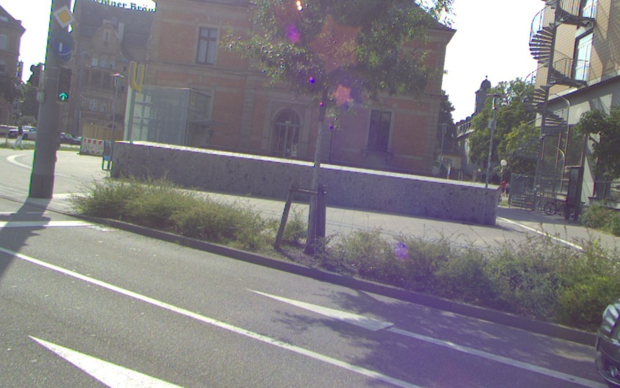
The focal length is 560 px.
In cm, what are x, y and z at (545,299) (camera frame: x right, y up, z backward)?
(297, -127, -694)

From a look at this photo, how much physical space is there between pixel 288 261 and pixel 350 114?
9.49 ft

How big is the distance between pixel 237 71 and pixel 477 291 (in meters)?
33.0

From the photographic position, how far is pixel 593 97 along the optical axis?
31842 millimetres

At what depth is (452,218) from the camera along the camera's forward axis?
1920 centimetres

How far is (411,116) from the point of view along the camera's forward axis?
37.5 metres

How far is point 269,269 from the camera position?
8712 mm

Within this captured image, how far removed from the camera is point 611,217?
23.6 metres

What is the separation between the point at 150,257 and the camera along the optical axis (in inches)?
337

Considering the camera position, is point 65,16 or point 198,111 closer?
point 65,16

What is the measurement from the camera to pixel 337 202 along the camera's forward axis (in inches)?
792

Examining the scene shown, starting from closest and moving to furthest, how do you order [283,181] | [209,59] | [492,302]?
1. [492,302]
2. [283,181]
3. [209,59]

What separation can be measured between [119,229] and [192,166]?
410 inches

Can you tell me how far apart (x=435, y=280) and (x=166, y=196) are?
228 inches

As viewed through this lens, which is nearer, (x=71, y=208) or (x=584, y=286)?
(x=584, y=286)

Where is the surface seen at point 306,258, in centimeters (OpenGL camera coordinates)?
(-4, -102, -923)

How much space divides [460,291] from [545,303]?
49.3 inches

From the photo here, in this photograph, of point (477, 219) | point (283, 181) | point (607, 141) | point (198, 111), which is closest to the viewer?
point (477, 219)

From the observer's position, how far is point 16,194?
48.4ft

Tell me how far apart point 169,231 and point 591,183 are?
1078 inches

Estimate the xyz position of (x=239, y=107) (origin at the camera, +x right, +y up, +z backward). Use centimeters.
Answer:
(-470, 565, -3858)

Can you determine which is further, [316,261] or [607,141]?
[607,141]

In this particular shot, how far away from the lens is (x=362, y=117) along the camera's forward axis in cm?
3768
